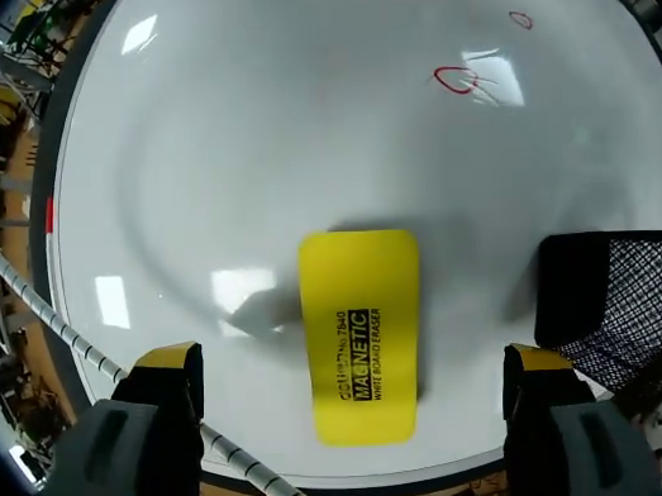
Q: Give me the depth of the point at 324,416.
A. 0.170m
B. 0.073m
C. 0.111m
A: C.
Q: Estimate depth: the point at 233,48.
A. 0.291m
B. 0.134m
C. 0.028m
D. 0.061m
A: B.
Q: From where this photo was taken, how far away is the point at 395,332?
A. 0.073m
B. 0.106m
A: B.
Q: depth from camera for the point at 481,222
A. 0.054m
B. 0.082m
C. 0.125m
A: C.
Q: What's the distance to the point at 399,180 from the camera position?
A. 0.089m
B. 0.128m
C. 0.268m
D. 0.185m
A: B.
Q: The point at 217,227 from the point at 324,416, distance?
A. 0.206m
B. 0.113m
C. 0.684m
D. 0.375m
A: B.
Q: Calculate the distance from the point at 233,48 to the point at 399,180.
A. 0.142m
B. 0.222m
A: A.
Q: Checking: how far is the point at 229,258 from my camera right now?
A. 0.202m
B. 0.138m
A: B.
